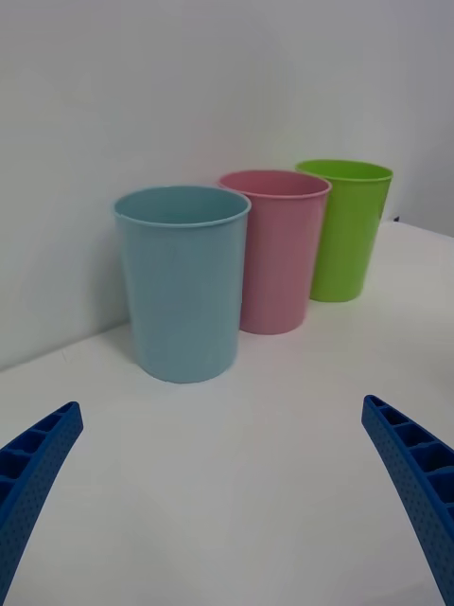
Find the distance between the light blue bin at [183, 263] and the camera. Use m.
0.402
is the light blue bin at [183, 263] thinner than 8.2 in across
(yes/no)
Yes
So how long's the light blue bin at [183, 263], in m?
0.267
